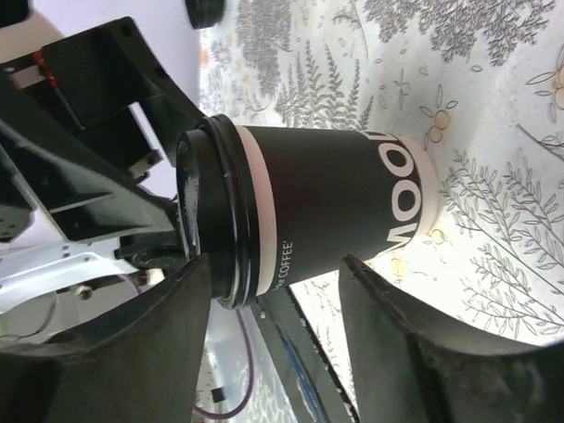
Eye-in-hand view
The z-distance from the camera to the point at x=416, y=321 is 8.4cm.
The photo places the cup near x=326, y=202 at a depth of 16.3cm.
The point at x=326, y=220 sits 16.3cm from the camera.
